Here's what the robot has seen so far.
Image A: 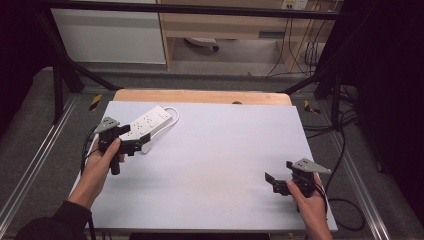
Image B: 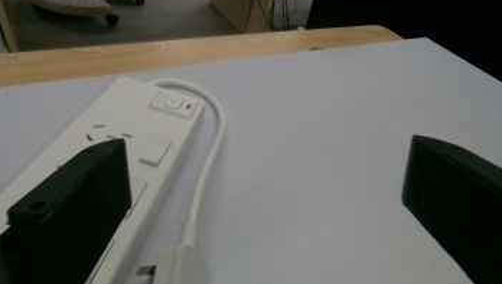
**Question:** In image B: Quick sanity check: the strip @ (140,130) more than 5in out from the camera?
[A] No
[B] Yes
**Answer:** B

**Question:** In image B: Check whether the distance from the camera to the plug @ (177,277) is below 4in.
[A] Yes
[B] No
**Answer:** B

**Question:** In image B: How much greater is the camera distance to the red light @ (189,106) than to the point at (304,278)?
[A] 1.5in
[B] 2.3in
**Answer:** B

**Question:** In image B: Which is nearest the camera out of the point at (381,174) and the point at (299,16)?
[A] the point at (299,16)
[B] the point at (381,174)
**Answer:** B

